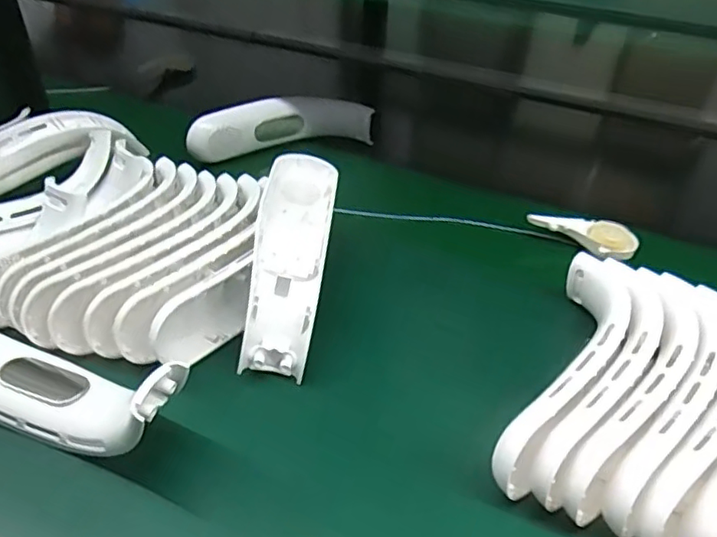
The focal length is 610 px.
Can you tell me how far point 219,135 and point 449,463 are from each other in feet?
1.376

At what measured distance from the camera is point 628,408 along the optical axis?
33.1cm

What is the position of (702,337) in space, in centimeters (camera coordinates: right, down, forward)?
(21.2, 4.3, 37.3)

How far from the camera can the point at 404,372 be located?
42.5cm

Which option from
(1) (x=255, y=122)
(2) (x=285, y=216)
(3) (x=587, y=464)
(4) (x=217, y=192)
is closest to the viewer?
(3) (x=587, y=464)

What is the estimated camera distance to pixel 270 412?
383 millimetres

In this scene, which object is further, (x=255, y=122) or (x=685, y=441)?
(x=255, y=122)

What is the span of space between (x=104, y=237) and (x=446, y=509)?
0.299m

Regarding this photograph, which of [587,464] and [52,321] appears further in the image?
[52,321]

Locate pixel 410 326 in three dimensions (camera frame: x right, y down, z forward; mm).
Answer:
(40, 45, 469)

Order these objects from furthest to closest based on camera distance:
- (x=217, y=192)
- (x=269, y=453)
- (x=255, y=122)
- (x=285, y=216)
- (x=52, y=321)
(x=255, y=122), (x=217, y=192), (x=285, y=216), (x=52, y=321), (x=269, y=453)

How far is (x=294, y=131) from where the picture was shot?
67.2 centimetres

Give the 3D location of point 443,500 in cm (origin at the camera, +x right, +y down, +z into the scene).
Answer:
(4.9, 13.2, 34.4)

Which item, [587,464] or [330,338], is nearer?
[587,464]

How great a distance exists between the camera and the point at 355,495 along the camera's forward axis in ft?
1.136

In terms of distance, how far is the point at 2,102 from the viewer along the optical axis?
2.135ft

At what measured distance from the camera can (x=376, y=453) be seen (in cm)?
36.9

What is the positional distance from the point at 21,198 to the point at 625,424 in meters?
0.483

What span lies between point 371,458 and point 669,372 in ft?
0.596

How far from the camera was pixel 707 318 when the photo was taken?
1.267 feet

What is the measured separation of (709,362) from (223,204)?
0.360m

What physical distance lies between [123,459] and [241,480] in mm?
68

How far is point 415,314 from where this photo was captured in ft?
1.548
